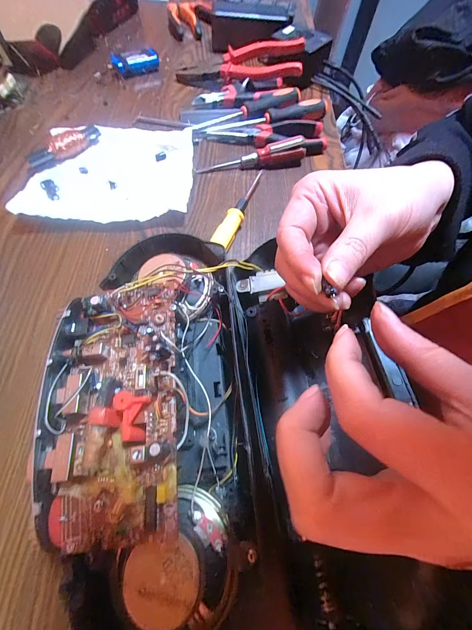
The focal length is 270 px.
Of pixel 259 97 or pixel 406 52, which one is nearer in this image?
pixel 259 97

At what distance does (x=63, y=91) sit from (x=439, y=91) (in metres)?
0.679

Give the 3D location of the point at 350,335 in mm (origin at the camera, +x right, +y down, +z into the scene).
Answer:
(44, 8, 105)

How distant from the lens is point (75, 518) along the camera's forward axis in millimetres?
141

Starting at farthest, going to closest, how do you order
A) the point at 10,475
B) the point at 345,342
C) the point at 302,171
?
the point at 302,171 > the point at 10,475 > the point at 345,342

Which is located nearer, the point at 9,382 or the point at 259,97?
the point at 9,382

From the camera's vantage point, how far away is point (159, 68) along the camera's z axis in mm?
436

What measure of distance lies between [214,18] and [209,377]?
1.875 ft

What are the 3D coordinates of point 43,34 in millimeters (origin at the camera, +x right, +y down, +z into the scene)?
(-271, -394, 386)

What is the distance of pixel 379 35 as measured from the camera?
138.6cm

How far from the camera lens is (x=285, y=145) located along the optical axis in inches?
13.67

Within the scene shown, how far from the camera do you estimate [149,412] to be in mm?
163

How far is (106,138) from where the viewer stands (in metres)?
0.352

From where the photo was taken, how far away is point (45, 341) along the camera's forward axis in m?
0.239

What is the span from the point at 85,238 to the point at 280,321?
22.7cm

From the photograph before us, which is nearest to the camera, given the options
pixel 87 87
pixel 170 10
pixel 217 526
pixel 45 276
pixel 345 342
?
pixel 345 342

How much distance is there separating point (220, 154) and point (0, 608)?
0.460 metres

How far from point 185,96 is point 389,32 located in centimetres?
172.6

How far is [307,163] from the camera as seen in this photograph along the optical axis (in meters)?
0.367

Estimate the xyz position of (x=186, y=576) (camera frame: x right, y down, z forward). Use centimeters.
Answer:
(-2.5, 13.1, 13.8)

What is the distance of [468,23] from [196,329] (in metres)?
0.757

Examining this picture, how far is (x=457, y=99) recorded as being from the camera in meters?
0.556

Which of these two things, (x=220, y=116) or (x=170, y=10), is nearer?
(x=220, y=116)
